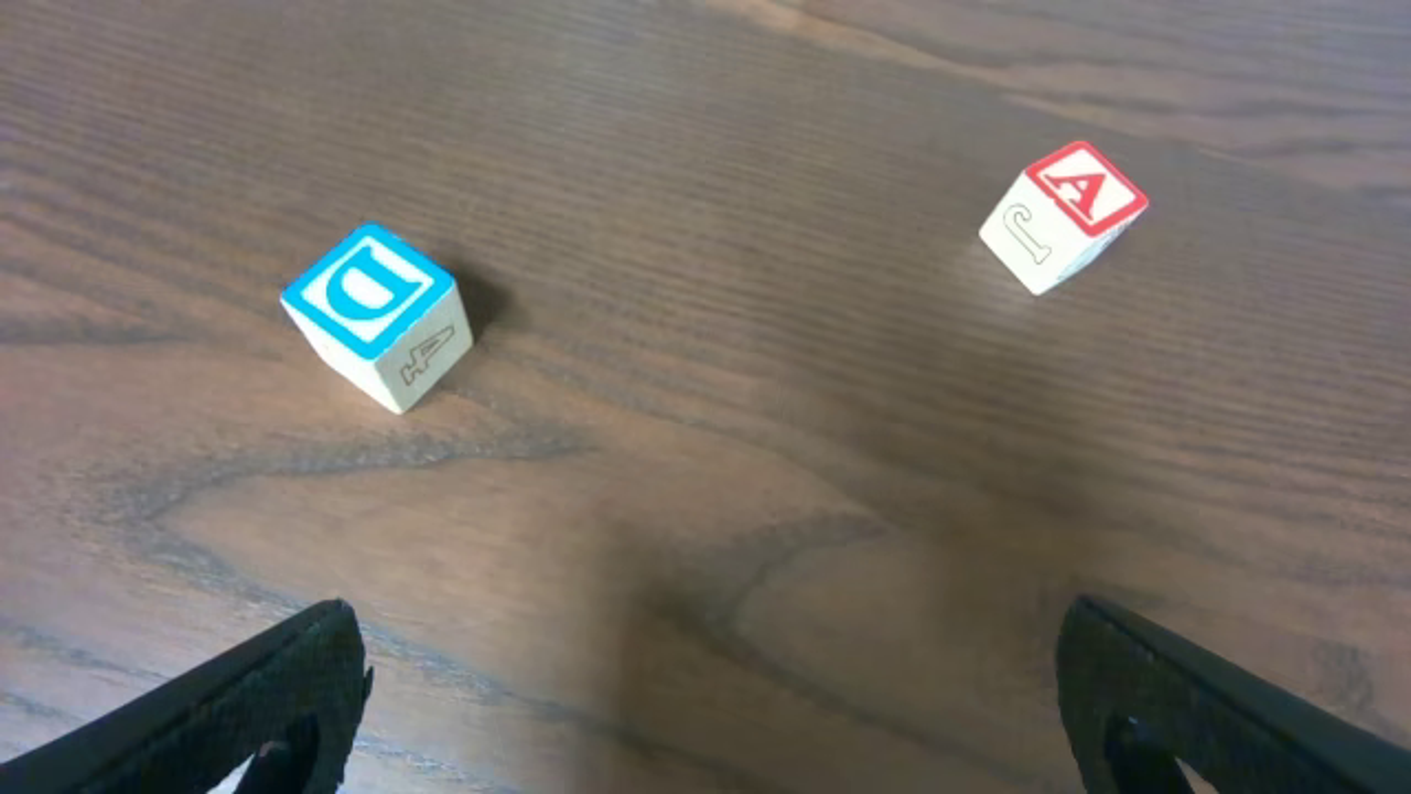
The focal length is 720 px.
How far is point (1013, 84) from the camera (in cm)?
27.3
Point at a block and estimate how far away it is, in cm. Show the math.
Location: (375, 307)
Endpoints: (325, 256), (444, 374)
Apparent size = √((444 − 325)² + (374 − 256)²) = 168 px
Physical size ≈ 4.0 cm
Depth = focal length × physical size ÷ apparent size = 720 × 4.0 ÷ 168 = 17.1 cm
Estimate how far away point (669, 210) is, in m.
0.23
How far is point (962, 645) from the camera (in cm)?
17.8
